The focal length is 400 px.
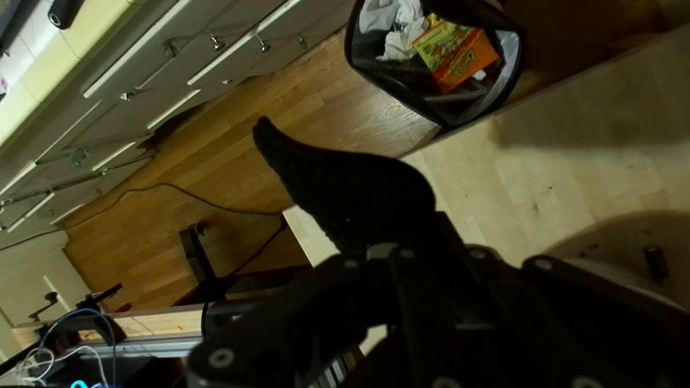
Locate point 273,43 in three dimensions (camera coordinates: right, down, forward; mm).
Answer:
(-210, -427, 1114)

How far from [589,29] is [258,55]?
0.93 meters

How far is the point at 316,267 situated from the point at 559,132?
0.39 metres

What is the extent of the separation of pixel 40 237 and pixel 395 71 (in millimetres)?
2546

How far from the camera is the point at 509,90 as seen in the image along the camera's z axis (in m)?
0.76

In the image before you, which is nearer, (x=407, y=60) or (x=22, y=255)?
(x=407, y=60)

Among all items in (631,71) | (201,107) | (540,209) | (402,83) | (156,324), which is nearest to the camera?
(631,71)

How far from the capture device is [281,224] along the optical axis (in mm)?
1773

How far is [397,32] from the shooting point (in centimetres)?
80.1

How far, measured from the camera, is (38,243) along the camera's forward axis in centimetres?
236.4

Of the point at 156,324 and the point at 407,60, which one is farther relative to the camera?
the point at 156,324

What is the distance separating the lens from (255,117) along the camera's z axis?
1.63m

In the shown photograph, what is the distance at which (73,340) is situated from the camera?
1055 millimetres

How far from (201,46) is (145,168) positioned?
1.32m

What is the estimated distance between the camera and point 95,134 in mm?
1118

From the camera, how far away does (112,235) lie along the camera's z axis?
7.450 ft

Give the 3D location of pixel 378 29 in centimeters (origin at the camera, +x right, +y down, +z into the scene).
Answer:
(6.4, -35.0, 83.2)

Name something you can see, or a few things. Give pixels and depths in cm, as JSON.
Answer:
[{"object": "pot holder", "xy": [350, 188], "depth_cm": 16.0}]
